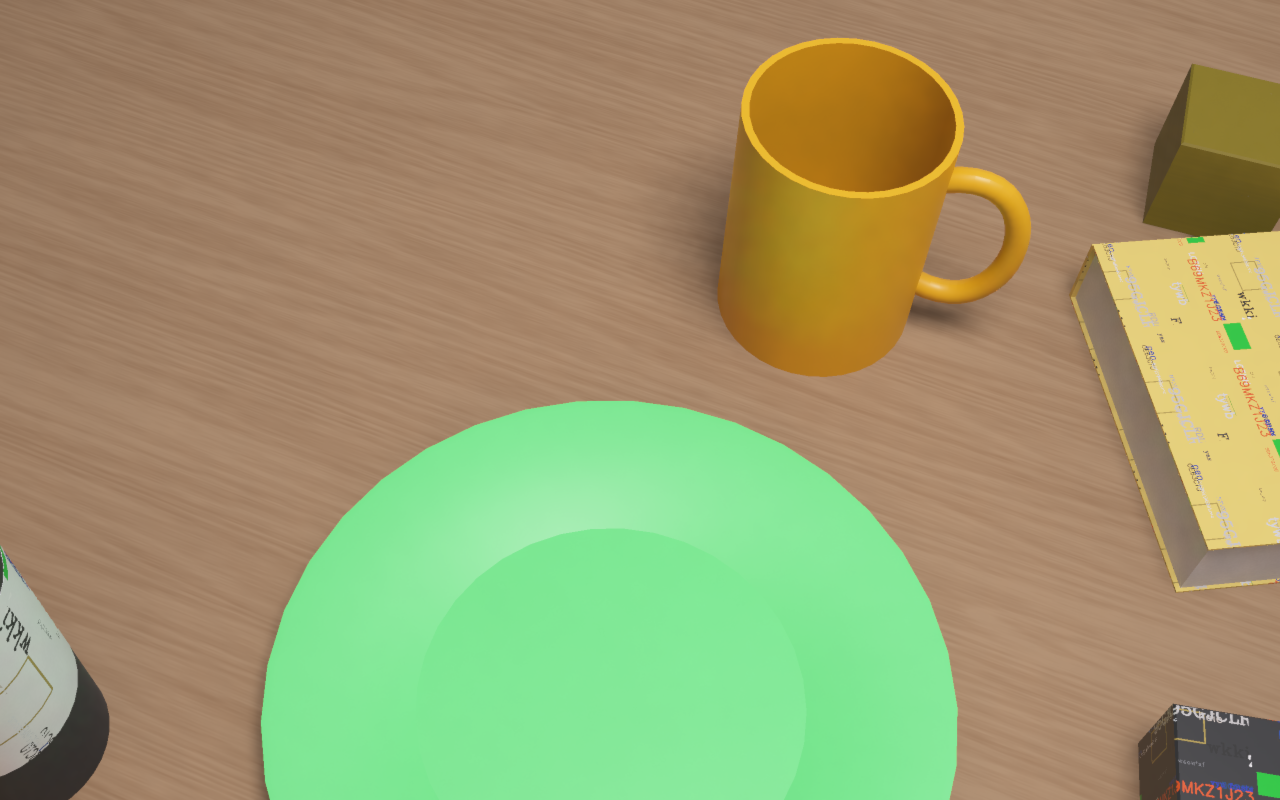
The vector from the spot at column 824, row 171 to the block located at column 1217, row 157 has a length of 6.6 in.
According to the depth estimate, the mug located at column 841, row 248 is 21.3 in from the camera.
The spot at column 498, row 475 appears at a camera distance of 22.2 in.
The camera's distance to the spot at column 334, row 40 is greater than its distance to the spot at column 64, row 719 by 9.5 in.
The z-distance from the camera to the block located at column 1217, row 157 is 24.4 in.
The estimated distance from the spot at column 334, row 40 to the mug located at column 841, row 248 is 12.1 in.
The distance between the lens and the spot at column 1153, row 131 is 27.5 in.
